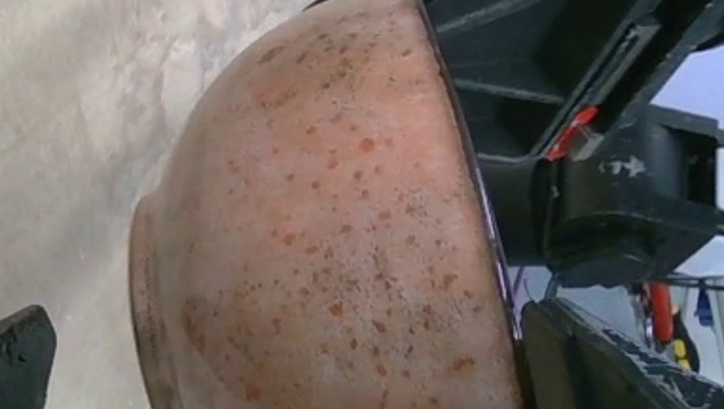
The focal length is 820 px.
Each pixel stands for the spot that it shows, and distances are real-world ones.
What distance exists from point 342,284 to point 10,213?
6.11 inches

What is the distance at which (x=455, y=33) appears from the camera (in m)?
0.19

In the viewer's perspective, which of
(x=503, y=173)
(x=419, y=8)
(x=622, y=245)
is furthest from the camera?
(x=503, y=173)

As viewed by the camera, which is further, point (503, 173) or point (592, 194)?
point (503, 173)

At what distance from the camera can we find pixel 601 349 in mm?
116

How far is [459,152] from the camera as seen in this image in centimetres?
13.3

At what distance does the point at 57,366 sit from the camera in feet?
0.84

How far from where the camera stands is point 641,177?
393 mm

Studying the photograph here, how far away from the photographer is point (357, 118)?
136mm

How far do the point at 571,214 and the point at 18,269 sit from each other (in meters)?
0.26

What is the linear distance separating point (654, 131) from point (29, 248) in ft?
0.96

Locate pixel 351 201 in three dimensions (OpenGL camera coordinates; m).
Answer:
(-0.002, 0.001, -0.132)

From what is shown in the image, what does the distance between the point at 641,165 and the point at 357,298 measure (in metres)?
0.30

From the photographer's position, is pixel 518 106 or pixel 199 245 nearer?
pixel 199 245

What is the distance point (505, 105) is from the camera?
226 millimetres

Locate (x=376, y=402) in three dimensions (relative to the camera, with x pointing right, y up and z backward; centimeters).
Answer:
(0.2, -3.1, -12.9)

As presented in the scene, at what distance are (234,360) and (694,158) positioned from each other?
0.33 meters

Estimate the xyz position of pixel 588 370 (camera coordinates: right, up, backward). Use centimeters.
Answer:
(3.2, -2.3, -11.6)

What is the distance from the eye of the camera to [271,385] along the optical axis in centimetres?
13.2

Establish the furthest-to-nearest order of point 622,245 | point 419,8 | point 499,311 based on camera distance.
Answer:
point 622,245 > point 419,8 > point 499,311

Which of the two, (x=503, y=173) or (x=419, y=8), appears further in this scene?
(x=503, y=173)

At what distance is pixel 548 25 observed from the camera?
0.665ft

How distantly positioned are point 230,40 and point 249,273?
224 millimetres
